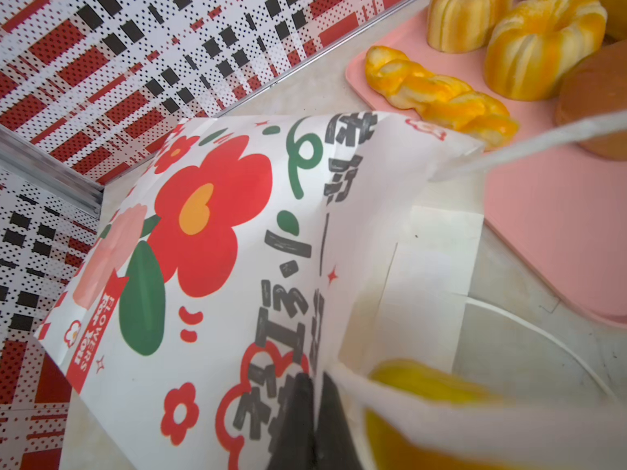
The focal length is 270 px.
- Is the pink tray @ (x=594, y=244) in front of the surface at (x=159, y=269), as seen from the camera?
- No.
- Tell me how far into the scene the surface at (x=384, y=11) sits, measured from the camera.
- Roughly 0.454 m.
- In this picture, how far from the camera is the surface at (x=539, y=370)?
- Roughly 0.183 m.
